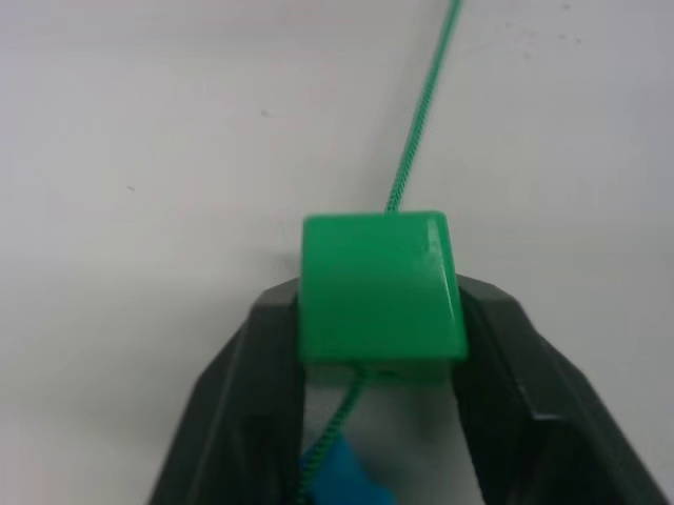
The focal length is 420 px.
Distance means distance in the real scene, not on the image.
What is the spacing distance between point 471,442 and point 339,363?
2.8 cm

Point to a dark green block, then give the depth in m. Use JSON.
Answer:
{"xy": [379, 289], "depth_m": 0.074}

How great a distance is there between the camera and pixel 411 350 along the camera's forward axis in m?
0.070

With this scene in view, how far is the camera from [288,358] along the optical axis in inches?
2.42

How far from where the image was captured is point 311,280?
7.7 cm

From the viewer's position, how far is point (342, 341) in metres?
0.071

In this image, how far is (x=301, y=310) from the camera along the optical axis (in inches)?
2.92

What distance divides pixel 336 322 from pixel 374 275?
11 mm

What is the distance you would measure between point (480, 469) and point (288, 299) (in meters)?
0.045

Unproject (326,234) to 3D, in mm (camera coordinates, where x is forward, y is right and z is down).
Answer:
(80, -2, -3)

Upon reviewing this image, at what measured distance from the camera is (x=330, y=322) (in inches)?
2.87

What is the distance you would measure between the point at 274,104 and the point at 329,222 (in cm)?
7.2

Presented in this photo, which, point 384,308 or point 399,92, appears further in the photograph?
point 399,92

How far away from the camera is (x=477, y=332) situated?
68 millimetres

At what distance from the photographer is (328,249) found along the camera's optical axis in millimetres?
78

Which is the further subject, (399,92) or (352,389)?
(399,92)

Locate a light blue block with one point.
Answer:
(342, 480)

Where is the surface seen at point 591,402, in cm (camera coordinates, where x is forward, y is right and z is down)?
(6.2, 3.9, 2.3)
